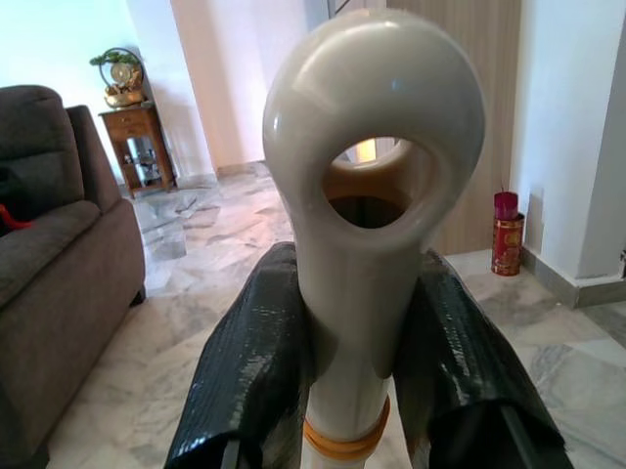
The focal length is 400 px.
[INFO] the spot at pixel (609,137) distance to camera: 1.058 m
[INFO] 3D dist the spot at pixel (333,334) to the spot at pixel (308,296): 0.009 m
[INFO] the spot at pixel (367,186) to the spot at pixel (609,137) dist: 1.280 m
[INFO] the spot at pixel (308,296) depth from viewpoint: 0.069 m
